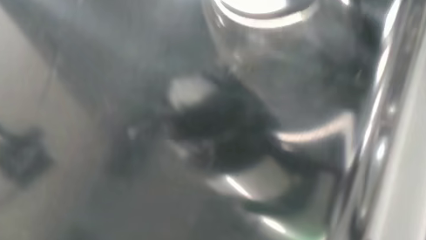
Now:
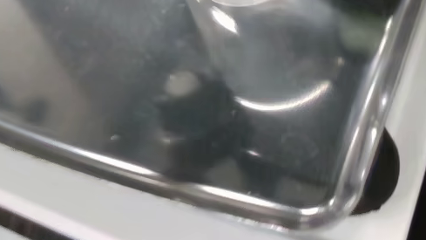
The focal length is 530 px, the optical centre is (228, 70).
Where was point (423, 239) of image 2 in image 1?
out of view
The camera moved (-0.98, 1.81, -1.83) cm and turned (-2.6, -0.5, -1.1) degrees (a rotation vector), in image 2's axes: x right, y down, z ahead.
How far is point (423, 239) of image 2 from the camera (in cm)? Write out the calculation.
Same point in image 1: out of view, so can't triangulate
Depth: about 18.5 cm
